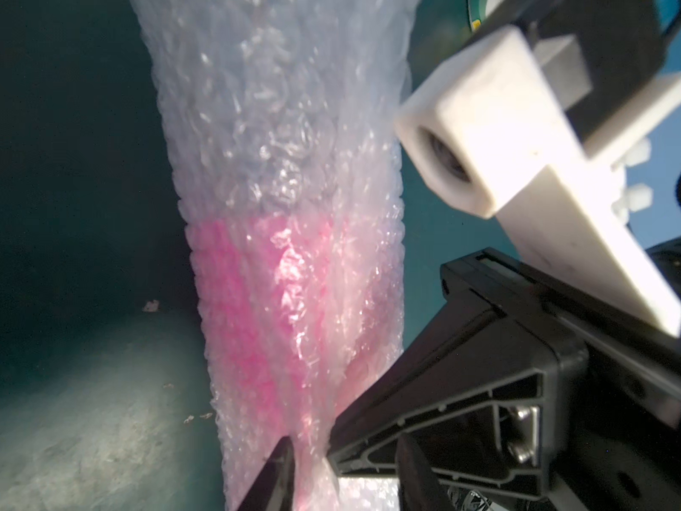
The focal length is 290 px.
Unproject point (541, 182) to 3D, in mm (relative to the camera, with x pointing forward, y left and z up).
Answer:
(63, -45, 15)

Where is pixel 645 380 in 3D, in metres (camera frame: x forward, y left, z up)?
(0.066, -0.075, -0.028)

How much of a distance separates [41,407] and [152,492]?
0.203 ft

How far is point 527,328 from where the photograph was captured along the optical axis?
86 mm

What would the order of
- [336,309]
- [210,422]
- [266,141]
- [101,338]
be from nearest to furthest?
1. [266,141]
2. [336,309]
3. [101,338]
4. [210,422]

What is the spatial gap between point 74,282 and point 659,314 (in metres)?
0.188

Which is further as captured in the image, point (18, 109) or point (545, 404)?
point (18, 109)

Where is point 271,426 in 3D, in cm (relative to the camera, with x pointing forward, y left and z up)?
(9.9, 2.4, -5.6)

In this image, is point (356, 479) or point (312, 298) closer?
point (312, 298)

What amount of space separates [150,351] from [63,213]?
0.204ft

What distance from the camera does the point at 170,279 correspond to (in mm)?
137

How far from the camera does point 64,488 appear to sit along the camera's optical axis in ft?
0.374

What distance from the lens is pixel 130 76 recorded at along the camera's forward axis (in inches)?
4.98

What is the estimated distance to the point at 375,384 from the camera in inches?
4.08

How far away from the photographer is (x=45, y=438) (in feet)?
0.362

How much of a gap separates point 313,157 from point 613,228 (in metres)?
0.071

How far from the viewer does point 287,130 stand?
0.074 meters

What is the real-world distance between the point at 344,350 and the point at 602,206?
0.261 feet

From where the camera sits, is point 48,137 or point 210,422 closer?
point 48,137

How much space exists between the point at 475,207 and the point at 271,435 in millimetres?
96

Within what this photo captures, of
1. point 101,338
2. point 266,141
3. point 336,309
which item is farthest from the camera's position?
point 101,338

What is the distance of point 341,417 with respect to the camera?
0.101m

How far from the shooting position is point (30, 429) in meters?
0.107
